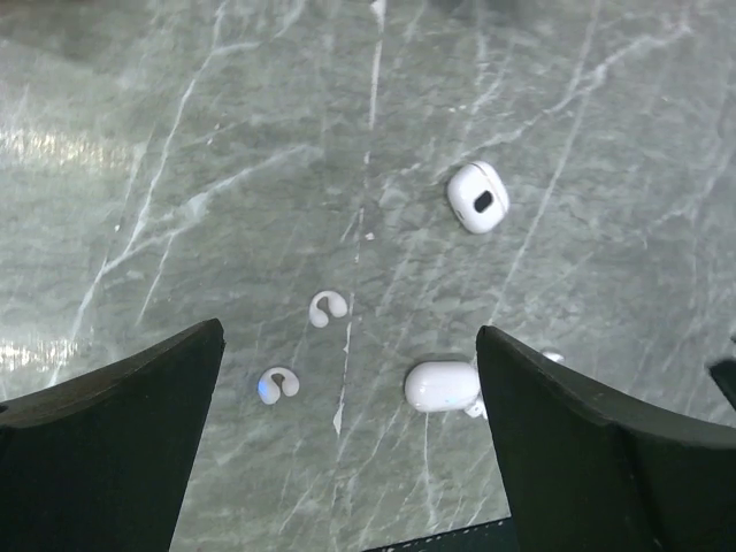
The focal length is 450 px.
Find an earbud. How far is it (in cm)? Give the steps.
Position in the image: (269, 391)
Edges: (257, 392), (295, 376)
Apparent span = sqrt((295 - 257)^2 + (392 - 376)^2) = 41 px
Real span ≈ 2.8 cm
Depth = focal length * real span / apparent span = 450 * 2.8 / 41 = 30.7 cm
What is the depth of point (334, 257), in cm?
32.3
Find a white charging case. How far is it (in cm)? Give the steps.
Position in the image: (476, 192)
Edges: (461, 169), (495, 225)
Apparent span = sqrt((495 - 461)^2 + (225 - 169)^2) = 66 px
Real span ≈ 5.1 cm
Depth = focal length * real span / apparent span = 450 * 5.1 / 66 = 34.8 cm
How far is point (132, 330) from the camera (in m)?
0.271
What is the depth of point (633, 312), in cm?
48.2
